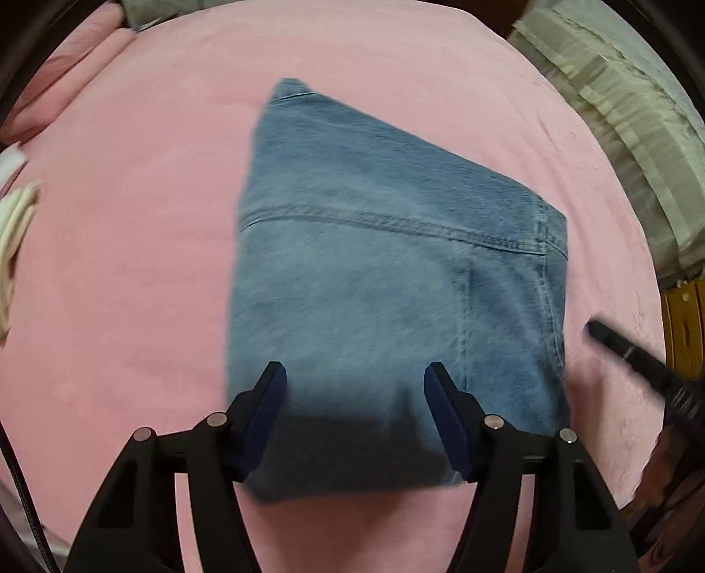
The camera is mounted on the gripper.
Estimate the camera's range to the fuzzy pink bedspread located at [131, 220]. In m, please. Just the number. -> 0.204
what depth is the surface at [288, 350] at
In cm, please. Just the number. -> 17.9
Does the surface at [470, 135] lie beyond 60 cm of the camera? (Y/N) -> N.
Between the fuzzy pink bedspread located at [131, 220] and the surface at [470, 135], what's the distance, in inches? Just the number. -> 15.5
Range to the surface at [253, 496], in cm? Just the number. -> 15.4
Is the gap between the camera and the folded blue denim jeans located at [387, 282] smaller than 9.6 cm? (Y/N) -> N.
